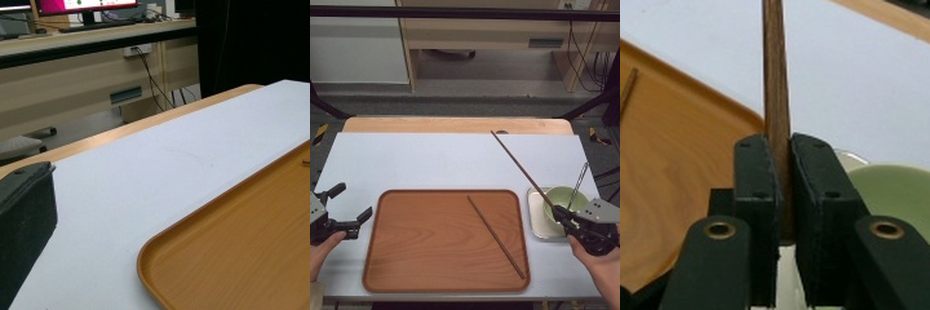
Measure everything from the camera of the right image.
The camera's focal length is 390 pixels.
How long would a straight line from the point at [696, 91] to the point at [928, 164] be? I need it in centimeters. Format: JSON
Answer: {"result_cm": 19.1}
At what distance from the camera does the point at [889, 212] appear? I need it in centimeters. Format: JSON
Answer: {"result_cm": 22.8}
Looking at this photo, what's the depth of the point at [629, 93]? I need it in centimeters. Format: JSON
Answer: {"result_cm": 30.3}
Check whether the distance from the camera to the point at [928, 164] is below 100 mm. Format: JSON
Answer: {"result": false}
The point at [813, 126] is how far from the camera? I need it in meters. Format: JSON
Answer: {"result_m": 0.319}
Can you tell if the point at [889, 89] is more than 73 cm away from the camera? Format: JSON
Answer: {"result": false}
